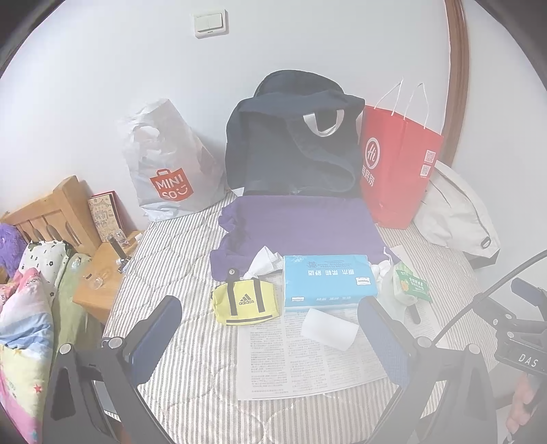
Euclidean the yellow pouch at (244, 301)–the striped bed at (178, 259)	19.8 centimeters
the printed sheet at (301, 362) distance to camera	27.7 centimeters
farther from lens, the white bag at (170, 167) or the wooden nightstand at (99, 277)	The wooden nightstand
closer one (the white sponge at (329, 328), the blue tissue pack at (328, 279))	The white sponge
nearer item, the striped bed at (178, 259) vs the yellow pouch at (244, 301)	The yellow pouch
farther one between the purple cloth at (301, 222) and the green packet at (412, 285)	The purple cloth
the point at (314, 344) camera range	29.8 centimeters
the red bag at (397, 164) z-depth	37.6 centimeters
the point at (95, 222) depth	67.9 centimeters
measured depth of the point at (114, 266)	63.4 centimeters
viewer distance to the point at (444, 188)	40.9 centimeters
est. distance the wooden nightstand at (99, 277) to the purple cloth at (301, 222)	75.2 centimeters
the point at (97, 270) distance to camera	61.7 centimeters
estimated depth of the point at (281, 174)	55.8 centimeters
